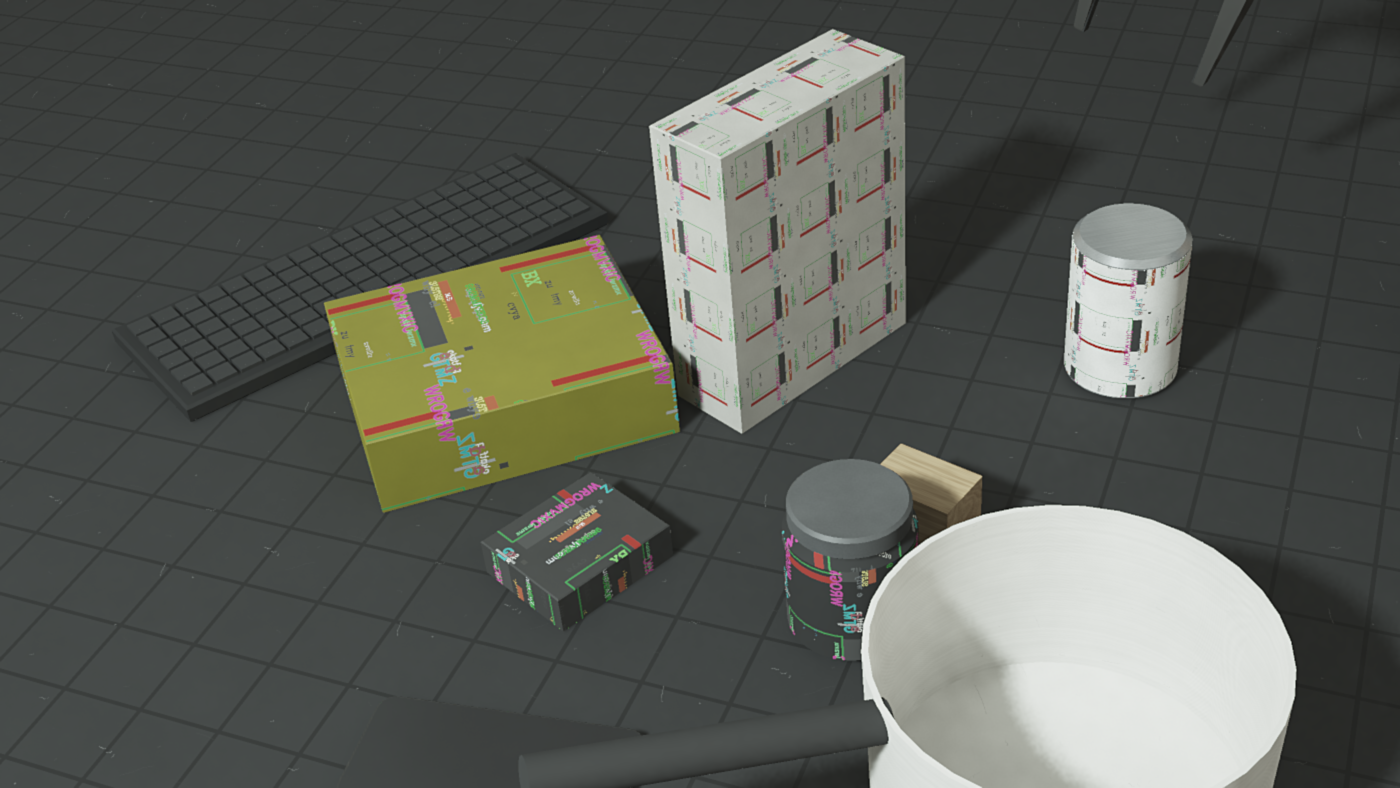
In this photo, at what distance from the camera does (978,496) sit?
102.4 cm

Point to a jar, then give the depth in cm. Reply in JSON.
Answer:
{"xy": [842, 549], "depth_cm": 92.2}

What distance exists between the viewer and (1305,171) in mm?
1344

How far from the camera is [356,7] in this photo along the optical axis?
5.619 feet

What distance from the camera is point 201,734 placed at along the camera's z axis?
971 millimetres

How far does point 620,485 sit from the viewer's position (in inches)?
43.77

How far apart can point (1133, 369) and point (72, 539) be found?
2.269 feet

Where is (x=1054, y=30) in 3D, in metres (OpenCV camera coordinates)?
(0.320, -0.328, 1.562)

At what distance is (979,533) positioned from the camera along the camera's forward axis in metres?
0.90

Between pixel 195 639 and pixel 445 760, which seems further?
pixel 195 639

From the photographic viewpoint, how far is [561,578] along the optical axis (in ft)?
3.31

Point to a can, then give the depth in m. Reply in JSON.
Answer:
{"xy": [1126, 300], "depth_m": 1.089}

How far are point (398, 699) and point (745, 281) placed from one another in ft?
1.08

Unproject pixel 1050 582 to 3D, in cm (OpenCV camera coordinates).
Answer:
(18.7, 10.1, 92.4)

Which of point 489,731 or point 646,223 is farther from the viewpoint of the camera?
point 646,223

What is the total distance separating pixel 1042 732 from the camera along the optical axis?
921 mm

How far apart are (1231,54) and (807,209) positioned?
0.59 m

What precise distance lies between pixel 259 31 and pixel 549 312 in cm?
68.0
